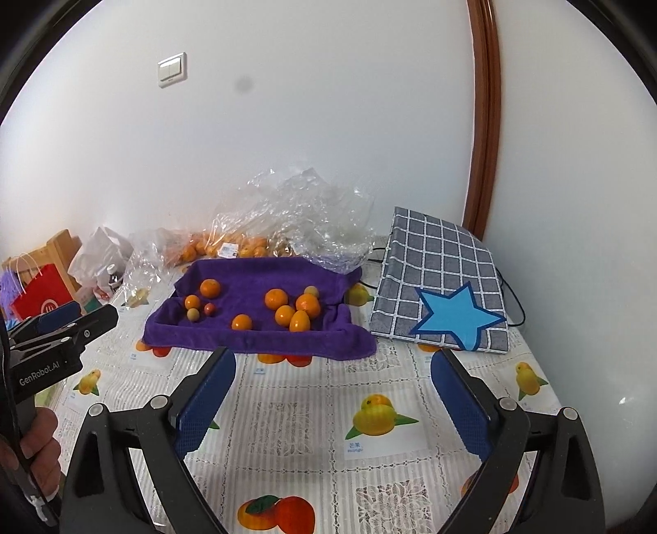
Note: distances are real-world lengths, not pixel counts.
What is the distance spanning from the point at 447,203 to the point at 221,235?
616 millimetres

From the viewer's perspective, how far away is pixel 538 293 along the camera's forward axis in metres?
0.409

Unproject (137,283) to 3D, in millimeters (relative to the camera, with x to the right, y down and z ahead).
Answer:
(-455, 8, 461)

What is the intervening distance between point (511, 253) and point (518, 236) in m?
0.050

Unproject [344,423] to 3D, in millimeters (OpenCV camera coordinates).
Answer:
(14, 173, 270)

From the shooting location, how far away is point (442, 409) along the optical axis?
27.4 cm

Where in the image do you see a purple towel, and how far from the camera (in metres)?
(263, 336), 0.349 metres

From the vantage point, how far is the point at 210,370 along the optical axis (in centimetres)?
8.8

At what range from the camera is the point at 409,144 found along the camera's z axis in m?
0.552

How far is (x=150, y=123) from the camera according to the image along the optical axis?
45.9 centimetres

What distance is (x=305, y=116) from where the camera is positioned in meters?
0.510

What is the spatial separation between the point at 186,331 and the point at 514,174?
747 millimetres

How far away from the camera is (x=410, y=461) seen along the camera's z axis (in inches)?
8.72

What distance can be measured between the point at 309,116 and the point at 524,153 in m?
0.510

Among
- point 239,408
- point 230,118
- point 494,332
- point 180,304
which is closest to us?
point 239,408

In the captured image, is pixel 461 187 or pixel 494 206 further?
pixel 461 187

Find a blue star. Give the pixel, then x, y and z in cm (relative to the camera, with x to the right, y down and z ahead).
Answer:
(457, 316), at (20.5, 6.0, 38.0)

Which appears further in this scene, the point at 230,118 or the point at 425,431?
the point at 230,118

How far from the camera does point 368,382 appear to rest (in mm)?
318
